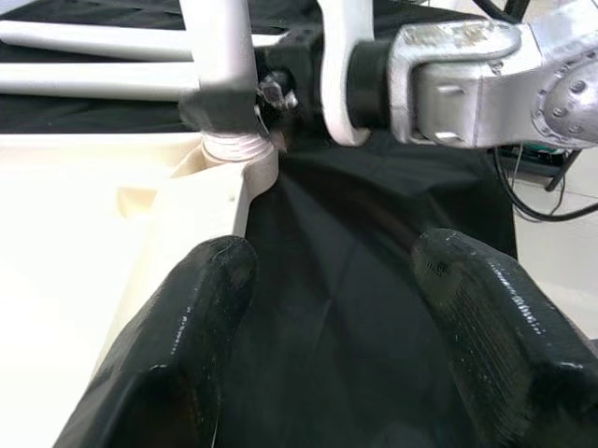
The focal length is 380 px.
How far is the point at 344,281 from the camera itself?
0.739ft

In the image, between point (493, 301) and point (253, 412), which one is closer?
point (493, 301)

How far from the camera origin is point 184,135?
276 millimetres

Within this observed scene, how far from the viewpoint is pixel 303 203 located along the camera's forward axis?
265 mm

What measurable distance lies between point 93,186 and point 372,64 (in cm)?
20.6

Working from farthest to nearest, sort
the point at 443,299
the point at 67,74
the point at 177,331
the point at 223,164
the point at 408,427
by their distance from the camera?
the point at 67,74 > the point at 223,164 > the point at 408,427 > the point at 443,299 > the point at 177,331

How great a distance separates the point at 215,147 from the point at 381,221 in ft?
0.39

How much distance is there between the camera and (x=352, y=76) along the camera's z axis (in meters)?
0.18

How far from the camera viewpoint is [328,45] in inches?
7.17

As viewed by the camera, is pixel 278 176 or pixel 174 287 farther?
pixel 278 176

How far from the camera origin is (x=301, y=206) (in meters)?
0.26

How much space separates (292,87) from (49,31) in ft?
1.33

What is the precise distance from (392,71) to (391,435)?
16.8cm

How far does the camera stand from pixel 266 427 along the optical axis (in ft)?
0.59

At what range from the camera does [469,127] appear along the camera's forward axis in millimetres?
178

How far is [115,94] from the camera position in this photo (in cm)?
35.9

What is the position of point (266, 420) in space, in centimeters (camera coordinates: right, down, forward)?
(-1.7, 9.4, 18.1)

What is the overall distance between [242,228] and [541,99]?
167mm

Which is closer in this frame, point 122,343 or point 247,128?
point 122,343

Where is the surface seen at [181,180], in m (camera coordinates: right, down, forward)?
(-0.076, -0.027, 0.239)

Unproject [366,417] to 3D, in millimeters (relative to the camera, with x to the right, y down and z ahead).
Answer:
(30, 92, 179)

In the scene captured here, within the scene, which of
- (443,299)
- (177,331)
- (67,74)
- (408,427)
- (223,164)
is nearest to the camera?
(177,331)

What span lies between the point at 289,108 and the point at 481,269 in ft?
0.51
